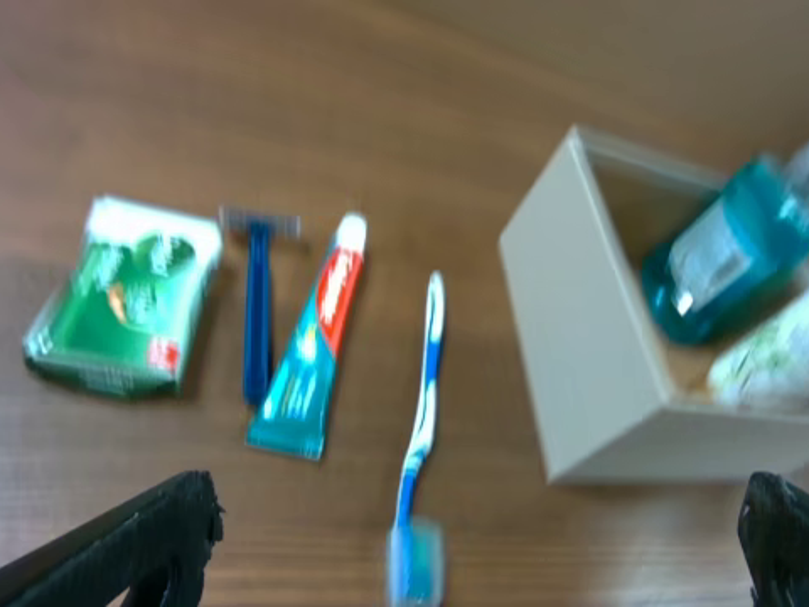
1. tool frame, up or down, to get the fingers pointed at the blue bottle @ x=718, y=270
Down.
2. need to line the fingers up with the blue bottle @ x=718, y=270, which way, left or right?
Right.
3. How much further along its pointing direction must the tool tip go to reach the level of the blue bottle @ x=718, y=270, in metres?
About 0.282 metres.
